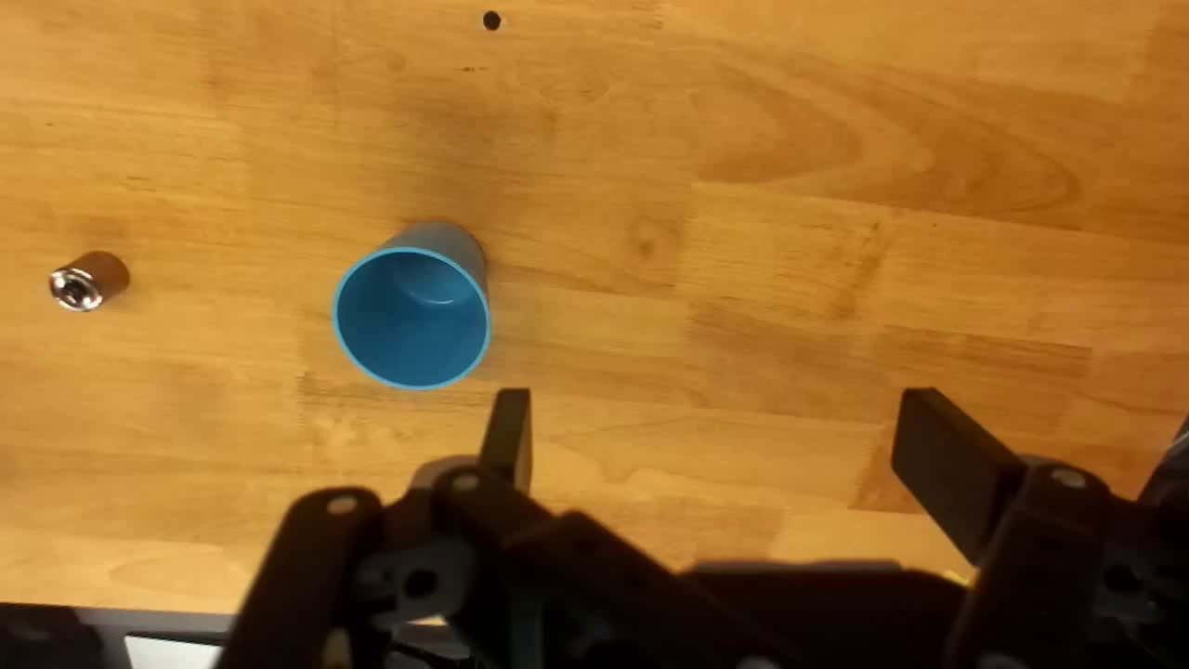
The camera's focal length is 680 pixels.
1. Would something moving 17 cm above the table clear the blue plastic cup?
yes
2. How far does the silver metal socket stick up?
It's 3.0 cm tall.
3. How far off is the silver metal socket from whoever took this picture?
Its depth is about 37.6 cm.
